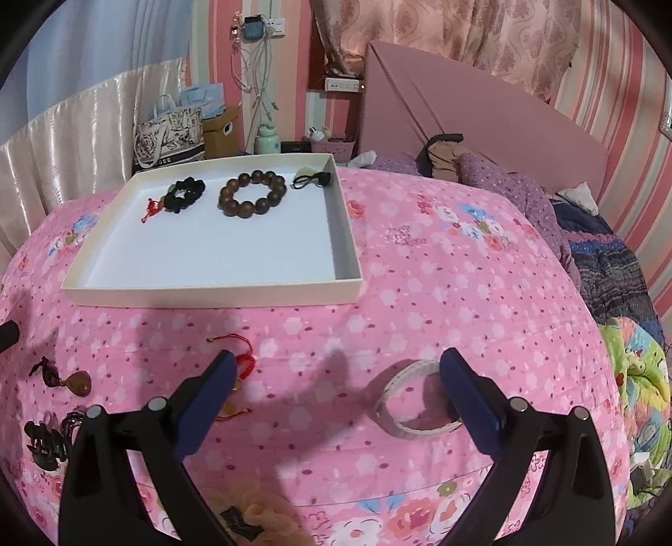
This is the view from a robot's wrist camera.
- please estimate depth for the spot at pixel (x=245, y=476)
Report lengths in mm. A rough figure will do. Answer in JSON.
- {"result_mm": 128}
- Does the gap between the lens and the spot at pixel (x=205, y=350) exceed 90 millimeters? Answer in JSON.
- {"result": true}
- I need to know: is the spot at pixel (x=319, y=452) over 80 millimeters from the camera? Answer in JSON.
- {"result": true}
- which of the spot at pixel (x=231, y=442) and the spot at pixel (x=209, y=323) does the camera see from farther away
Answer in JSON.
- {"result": "spot at pixel (x=209, y=323)"}
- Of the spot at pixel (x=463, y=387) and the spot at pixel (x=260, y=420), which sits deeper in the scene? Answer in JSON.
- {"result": "spot at pixel (x=260, y=420)"}
